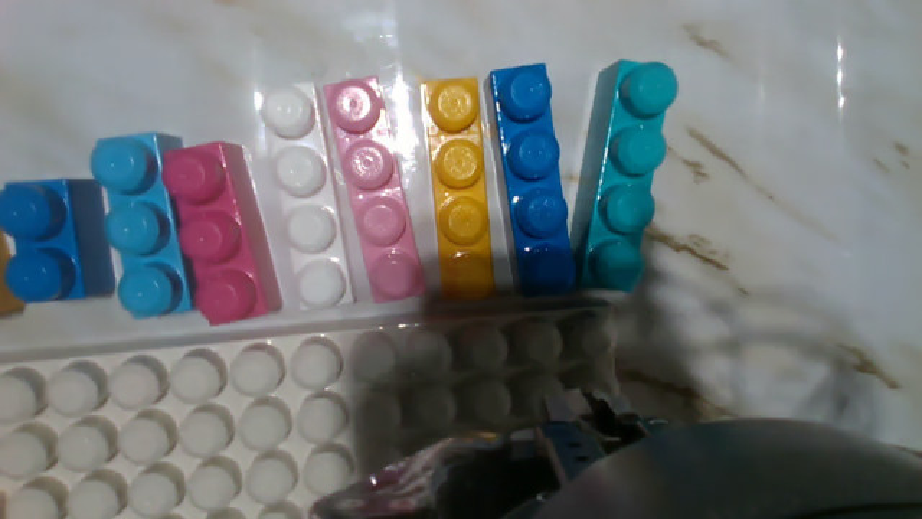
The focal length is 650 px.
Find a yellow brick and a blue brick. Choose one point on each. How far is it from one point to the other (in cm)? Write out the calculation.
Yellow brick: at (450, 94), depth ~ 35.4 cm
Blue brick: at (520, 85), depth ~ 33.8 cm
Offset across the image ~ 3.7 cm
Depth offset = 35.4 - 33.8 = 1.6 cm
Total distance = sqrt(offset across the image**2 + depth offset**2) = sqrt(3.7**2 + 1.6**2) = 4.0 cm
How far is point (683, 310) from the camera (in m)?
0.417
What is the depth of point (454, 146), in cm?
35.8
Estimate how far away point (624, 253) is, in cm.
35.7
